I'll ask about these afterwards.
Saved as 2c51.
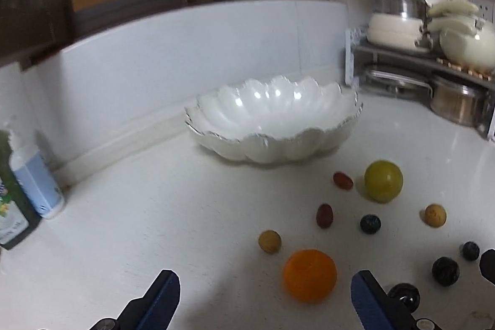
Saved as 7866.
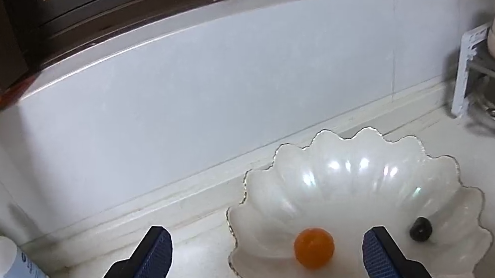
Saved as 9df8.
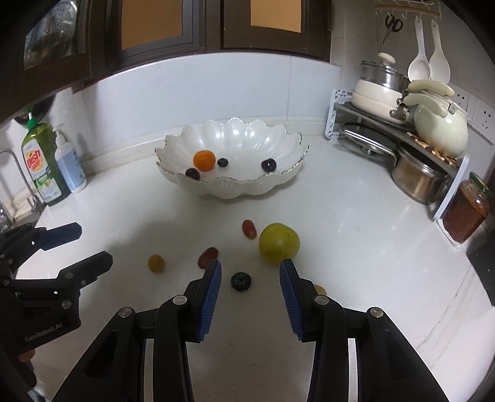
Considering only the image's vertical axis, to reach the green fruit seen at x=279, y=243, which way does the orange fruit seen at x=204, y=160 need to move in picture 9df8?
Down
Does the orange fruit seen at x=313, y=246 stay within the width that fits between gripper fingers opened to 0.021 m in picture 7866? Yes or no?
No
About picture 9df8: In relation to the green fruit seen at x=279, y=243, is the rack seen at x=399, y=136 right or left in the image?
Right
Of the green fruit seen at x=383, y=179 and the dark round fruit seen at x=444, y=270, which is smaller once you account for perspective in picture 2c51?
The dark round fruit
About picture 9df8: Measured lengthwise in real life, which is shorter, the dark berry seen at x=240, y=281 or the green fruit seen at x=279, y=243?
The dark berry
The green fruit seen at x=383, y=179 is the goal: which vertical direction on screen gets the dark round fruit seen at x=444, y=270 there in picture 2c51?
Up
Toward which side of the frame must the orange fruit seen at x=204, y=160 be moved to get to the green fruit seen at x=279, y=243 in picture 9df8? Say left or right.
Right
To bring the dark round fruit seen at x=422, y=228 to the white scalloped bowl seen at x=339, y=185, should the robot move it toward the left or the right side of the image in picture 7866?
Left
